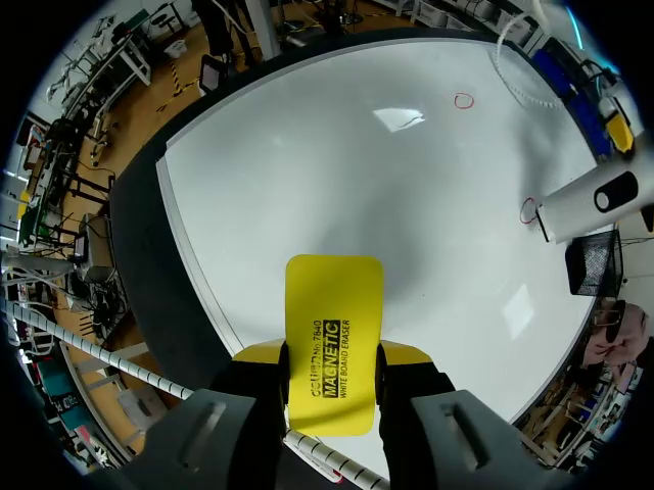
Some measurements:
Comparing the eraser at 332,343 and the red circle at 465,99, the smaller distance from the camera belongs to the eraser.
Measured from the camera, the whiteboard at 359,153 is 0.185 m away.
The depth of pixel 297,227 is 0.179 m.
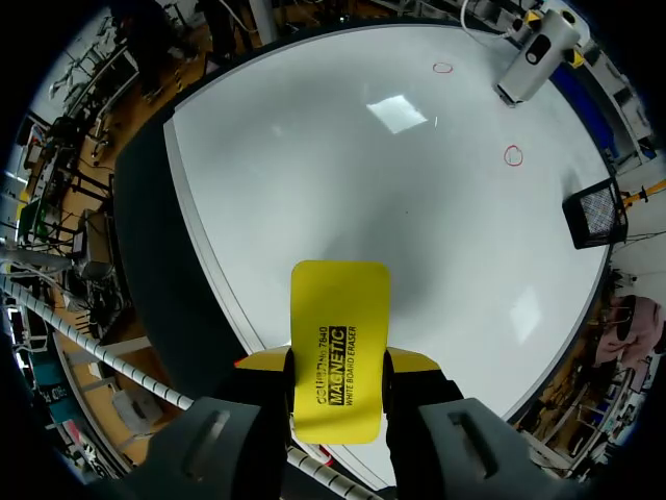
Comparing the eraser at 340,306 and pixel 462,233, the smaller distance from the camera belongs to the eraser at 340,306.
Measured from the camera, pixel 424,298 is 0.168 m away.
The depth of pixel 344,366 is 0.092 m.
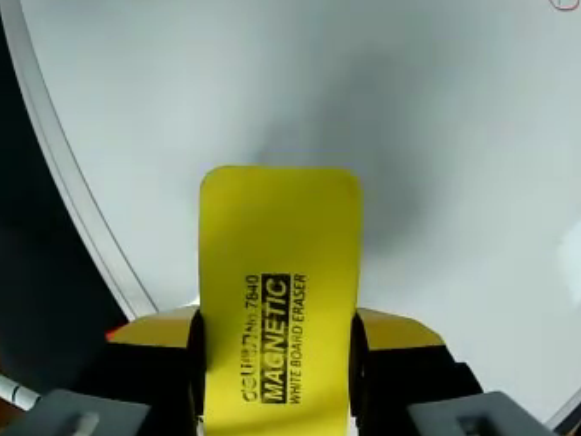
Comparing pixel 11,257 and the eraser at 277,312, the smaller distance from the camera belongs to the eraser at 277,312.
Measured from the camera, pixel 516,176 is 0.175 m away.
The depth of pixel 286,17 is 0.166 m.
